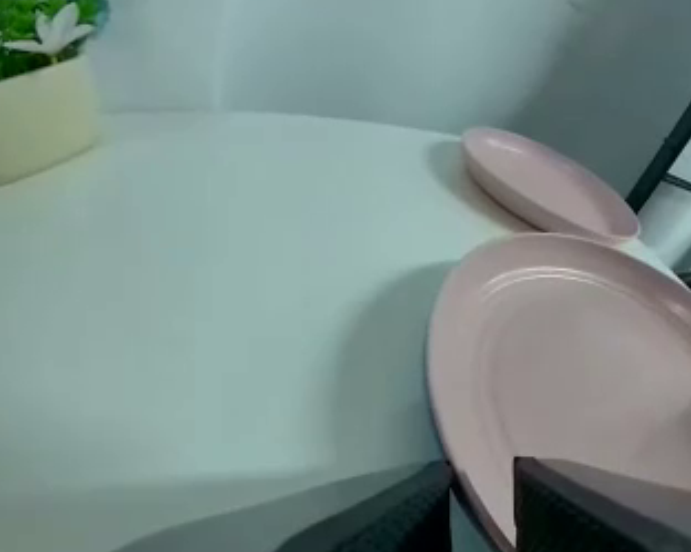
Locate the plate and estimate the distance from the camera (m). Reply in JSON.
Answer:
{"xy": [634, 377], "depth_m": 0.139}

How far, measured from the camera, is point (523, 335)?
6.03 inches

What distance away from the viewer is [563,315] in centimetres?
16.4

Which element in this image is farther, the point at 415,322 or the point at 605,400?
the point at 415,322

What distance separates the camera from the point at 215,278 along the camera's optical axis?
0.683 feet

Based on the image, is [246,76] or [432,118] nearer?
[246,76]

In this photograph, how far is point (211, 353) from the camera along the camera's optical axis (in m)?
0.172

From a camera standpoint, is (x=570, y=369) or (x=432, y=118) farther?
(x=432, y=118)

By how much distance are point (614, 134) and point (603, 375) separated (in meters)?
0.971

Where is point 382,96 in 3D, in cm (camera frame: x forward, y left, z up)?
(59.5, -4.9, 33.1)

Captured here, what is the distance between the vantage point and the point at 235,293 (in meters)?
0.201

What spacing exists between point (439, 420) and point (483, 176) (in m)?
0.279

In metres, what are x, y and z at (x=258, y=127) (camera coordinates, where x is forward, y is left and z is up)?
(0.370, 0.100, 0.157)

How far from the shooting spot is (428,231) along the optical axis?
270 millimetres

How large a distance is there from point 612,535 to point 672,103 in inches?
49.32

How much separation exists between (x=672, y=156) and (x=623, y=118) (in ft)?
1.299

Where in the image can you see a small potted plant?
(21, 47)

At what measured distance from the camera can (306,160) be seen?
32.7 cm

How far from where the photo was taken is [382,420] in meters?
0.152
